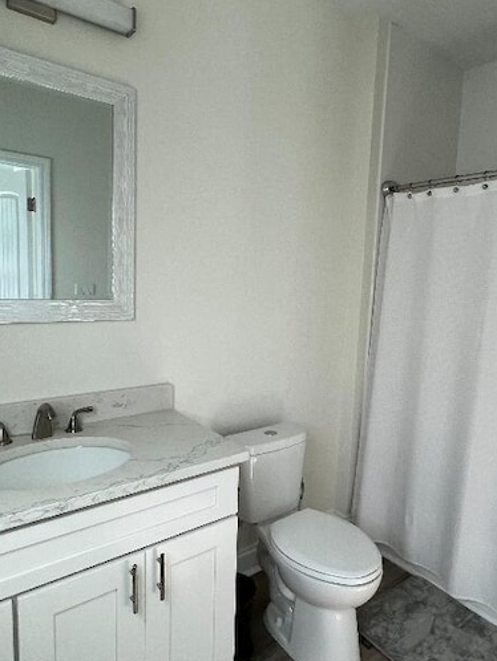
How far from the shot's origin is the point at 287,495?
1800 millimetres

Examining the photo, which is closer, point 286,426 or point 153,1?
point 153,1

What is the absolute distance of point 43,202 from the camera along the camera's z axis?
143cm

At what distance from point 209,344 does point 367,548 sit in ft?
3.09

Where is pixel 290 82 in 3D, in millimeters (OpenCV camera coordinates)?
(187, -1029, 1836)

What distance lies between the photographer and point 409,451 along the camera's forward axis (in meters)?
2.00

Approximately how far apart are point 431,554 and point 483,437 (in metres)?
0.64

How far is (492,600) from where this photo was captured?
1.70 metres

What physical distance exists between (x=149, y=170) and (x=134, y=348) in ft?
2.03

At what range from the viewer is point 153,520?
1.19 m

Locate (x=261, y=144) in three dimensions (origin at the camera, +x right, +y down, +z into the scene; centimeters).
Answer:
(6, -75, 179)

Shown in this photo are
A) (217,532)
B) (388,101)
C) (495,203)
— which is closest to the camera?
(217,532)

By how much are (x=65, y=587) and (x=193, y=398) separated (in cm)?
81

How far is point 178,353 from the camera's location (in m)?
1.72

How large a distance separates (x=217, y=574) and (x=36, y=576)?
0.50 meters

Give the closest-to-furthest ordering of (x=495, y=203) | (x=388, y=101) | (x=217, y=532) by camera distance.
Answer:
(x=217, y=532), (x=495, y=203), (x=388, y=101)

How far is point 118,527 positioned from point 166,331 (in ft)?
2.40

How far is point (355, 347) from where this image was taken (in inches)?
86.3

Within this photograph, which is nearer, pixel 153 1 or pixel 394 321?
pixel 153 1

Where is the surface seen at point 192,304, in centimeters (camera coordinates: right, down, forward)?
(-20, -10, 173)

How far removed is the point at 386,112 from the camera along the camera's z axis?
197 cm

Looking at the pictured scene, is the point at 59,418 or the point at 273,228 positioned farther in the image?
the point at 273,228

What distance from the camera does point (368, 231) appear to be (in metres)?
2.08
